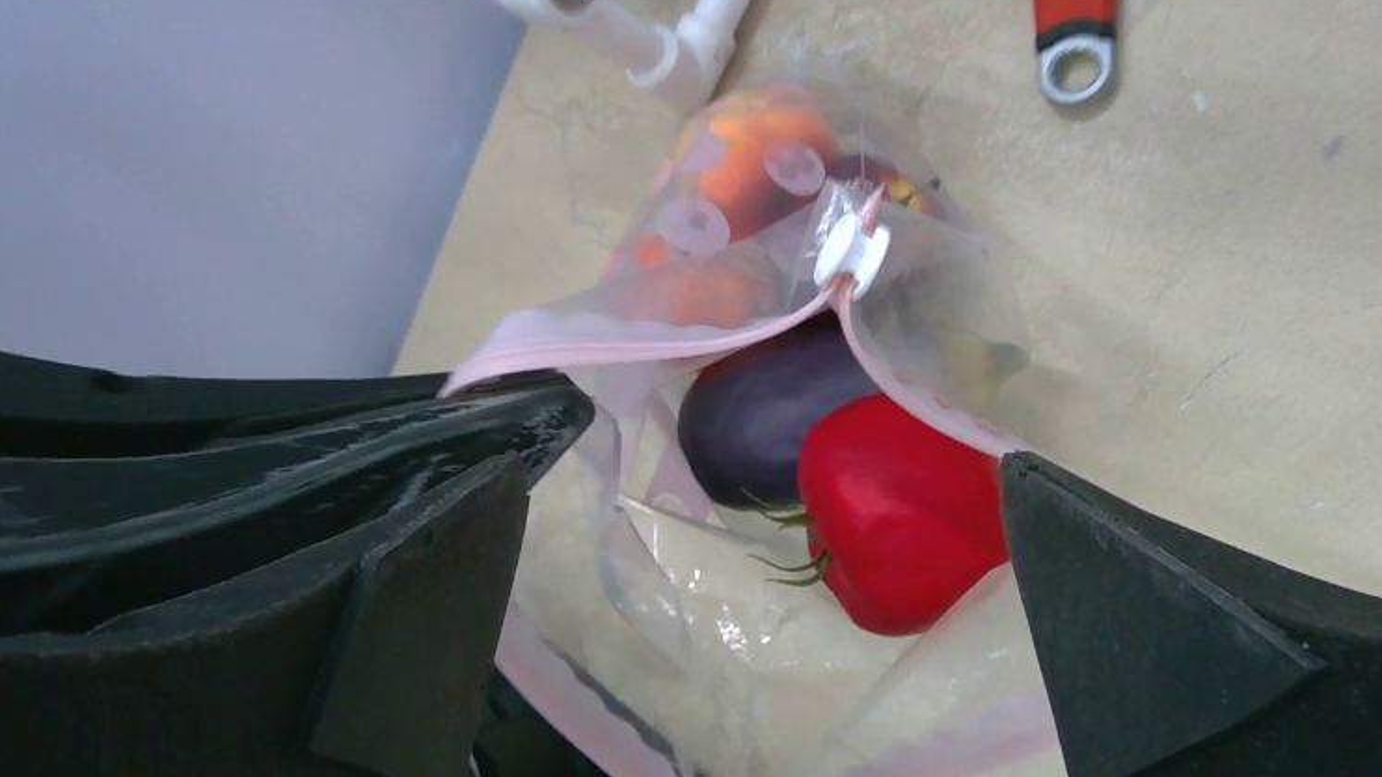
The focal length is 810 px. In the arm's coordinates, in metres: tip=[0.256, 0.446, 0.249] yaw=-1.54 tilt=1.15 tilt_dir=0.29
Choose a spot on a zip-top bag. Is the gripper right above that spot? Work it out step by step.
Zip-top bag: at (788, 183)
Where the gripper would land: (962, 515)
Error right in the picture ≈ -0.072 m
Error up in the picture ≈ 0.139 m
Picture right, in the arm's axes = (cos(yaw), sin(yaw)) = (cos(-1.54), sin(-1.54)) = (0.031, -1.000)
Picture up, in the arm's axes = (-sin(yaw), cos(yaw)) = (1.000, 0.031)
Move = error right · picture right + error up · picture up = -0.072 · (0.031, -1.000) + 0.139 · (1.000, 0.031) = (0.137, 0.076) m
Goal = tip + move = (0.256, 0.446) + (0.137, 0.076) = (0.393, 0.522) m
Length of the move = √(0.137² + 0.076²) = 0.157 m
Lined up (within 0.02 m)? 0.157 ≥ 0.02, so no
